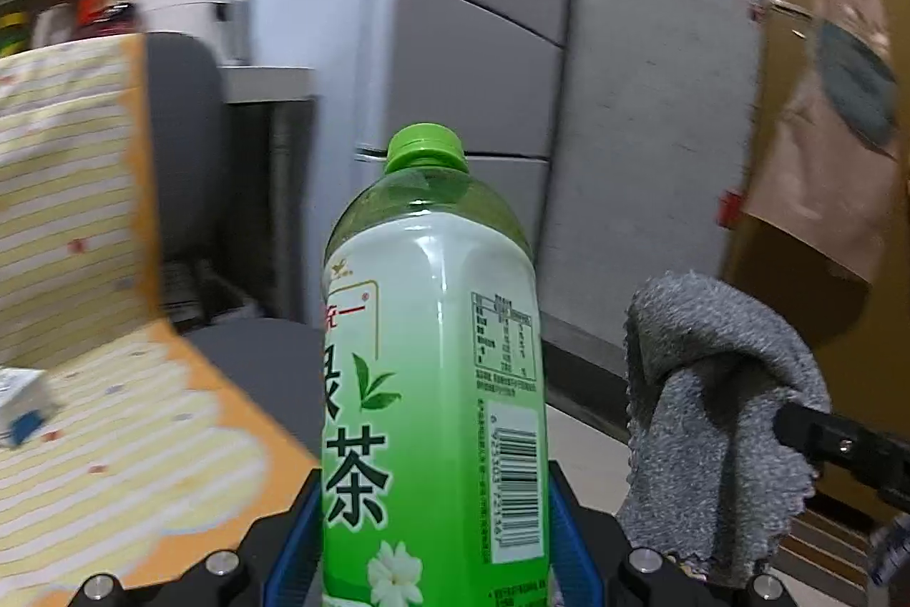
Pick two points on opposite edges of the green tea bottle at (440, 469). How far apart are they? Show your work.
Real size ≈ 5.2 cm
Opposite edges: (322, 469), (549, 469)
Apparent size = 549 - 322 = 227 px
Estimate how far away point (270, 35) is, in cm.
58.1
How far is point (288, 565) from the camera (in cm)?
7.8
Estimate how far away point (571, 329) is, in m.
1.101
